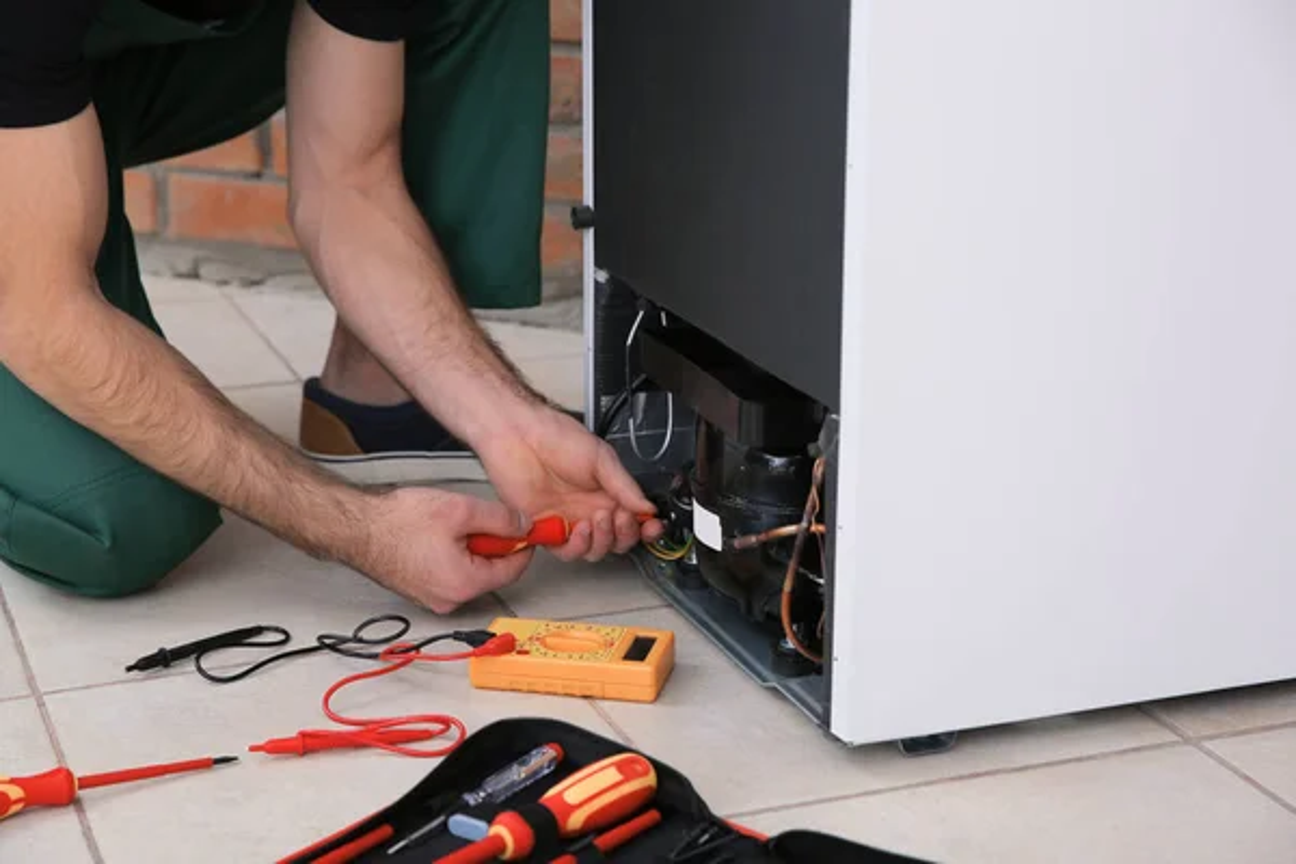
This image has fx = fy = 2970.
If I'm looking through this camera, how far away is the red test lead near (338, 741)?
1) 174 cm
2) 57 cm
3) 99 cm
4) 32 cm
1
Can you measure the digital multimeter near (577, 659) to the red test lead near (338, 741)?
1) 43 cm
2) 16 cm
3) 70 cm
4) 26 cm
2
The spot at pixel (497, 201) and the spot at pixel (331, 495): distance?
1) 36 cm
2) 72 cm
1
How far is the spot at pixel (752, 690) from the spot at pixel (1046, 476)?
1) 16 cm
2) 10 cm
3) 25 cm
3
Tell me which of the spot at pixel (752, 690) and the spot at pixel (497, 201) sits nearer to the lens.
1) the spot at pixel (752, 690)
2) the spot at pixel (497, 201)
1
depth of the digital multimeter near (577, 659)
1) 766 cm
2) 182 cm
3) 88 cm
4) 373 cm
2
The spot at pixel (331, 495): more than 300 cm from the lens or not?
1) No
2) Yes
1
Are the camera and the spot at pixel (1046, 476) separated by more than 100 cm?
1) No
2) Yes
2
